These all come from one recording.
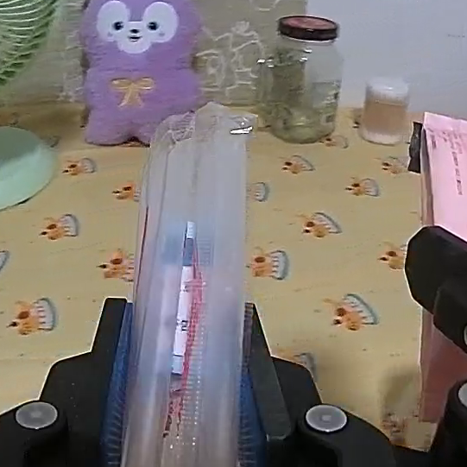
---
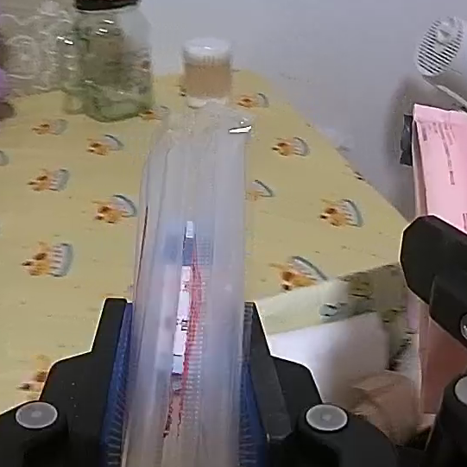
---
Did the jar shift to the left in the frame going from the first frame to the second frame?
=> Yes
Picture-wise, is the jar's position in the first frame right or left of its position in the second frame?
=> Right
